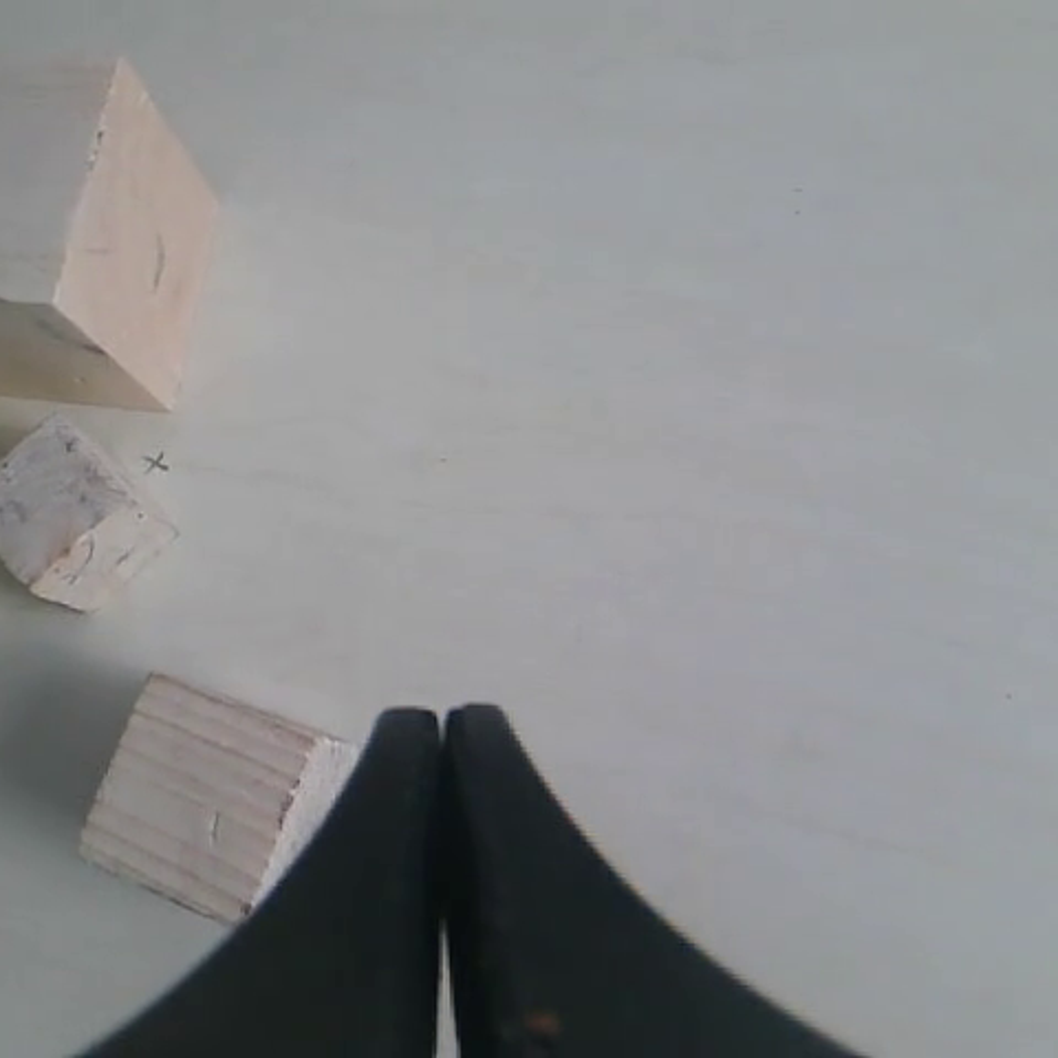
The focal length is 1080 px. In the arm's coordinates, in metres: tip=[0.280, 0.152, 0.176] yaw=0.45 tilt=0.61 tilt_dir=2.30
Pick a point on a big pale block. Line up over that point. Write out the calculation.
Big pale block: at (18, 221)
Spot straight below the gripper: (553, 760)
Offset right in the picture ≈ -0.138 m
Offset up in the picture ≈ 0.141 m
Picture right, in the arm's axes = (cos(yaw), sin(yaw)) = (cos(0.45), sin(0.45)) = (0.900, 0.435)
Picture up, in the arm's axes = (-sin(yaw), cos(yaw)) = (-0.435, 0.900)
Move = offset right × picture right + offset up × picture up = -0.138 × (0.900, 0.435) + 0.141 × (-0.435, 0.900) = (-0.186, 0.067) m
Goal = tip + move = (0.280, 0.152) + (-0.186, 0.067) = (0.094, 0.219) m
Distance to move = √((-0.186)² + 0.067²) = 0.198 m
Lined up before the move (within 0.02 m)? 0.198 ≥ 0.02, so no
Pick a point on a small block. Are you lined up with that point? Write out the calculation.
Small block: at (219, 787)
Spot straight below the gripper: (553, 760)
Offset right in the picture ≈ -0.081 m
Offset up in the picture ≈ -0.007 m
Picture right, in the arm's axes = (cos(yaw), sin(yaw)) = (cos(0.45), sin(0.45)) = (0.900, 0.435)
Picture up, in the arm's axes = (-sin(yaw), cos(yaw)) = (-0.435, 0.900)
Move = offset right × picture right + offset up × picture up = -0.081 × (0.900, 0.435) + (-0.007) × (-0.435, 0.900) = (-0.070, -0.042) m
Goal = tip + move = (0.280, 0.152) + (-0.070, -0.042) = (0.210, 0.110) m
Distance to move = √((-0.070)² + (-0.042)²) = 0.082 m
Lined up (within 0.02 m)? 0.082 ≥ 0.02, so no
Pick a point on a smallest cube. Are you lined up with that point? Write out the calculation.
Smallest cube: at (67, 519)
Spot straight below the gripper: (553, 760)
Offset right in the picture ≈ -0.137 m
Offset up in the picture ≈ 0.066 m
Picture right, in the arm's axes = (cos(yaw), sin(yaw)) = (cos(0.45), sin(0.45)) = (0.900, 0.435)
Picture up, in the arm's axes = (-sin(yaw), cos(yaw)) = (-0.435, 0.900)
Move = offset right × picture right + offset up × picture up = -0.137 × (0.900, 0.435) + 0.066 × (-0.435, 0.900) = (-0.152, 0.000) m
Goal = tip + move = (0.280, 0.152) + (-0.152, 0.000) = (0.128, 0.152) m
Distance to move = √((-0.152)² + 0.000²) = 0.152 m
Lined up (within 0.02 m)? 0.152 ≥ 0.02, so no
